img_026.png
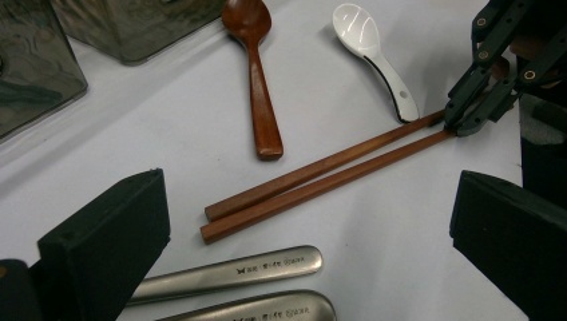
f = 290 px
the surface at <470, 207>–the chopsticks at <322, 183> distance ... 3 inches
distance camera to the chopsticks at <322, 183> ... 6 inches
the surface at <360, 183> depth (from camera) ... 6 inches
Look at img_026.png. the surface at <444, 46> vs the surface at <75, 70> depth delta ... 5 inches
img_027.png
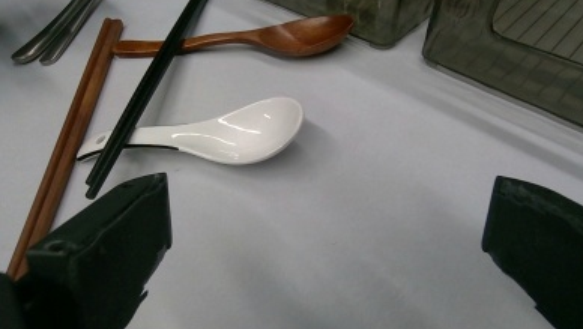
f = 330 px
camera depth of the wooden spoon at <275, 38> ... 9 inches
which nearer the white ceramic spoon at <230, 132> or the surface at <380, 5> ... the white ceramic spoon at <230, 132>
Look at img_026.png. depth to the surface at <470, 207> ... 3 inches
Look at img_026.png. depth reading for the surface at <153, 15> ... 8 inches
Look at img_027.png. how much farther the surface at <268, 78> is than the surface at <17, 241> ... 2 inches
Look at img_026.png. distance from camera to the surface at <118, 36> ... 7 inches
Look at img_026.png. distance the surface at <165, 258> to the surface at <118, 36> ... 6 inches
